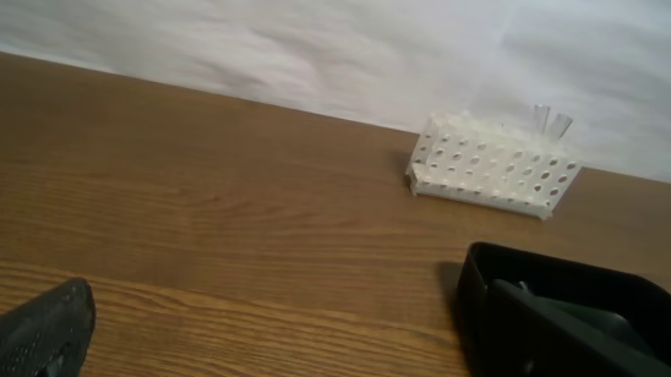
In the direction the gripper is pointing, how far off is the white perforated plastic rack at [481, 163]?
That'd be 35.4 centimeters.
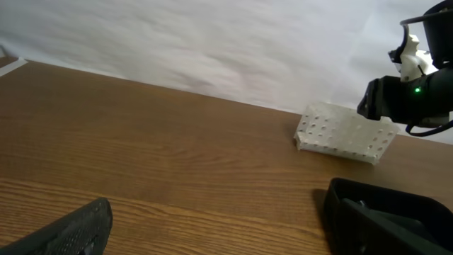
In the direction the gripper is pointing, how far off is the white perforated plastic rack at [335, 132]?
That'd be 35.3 centimeters.
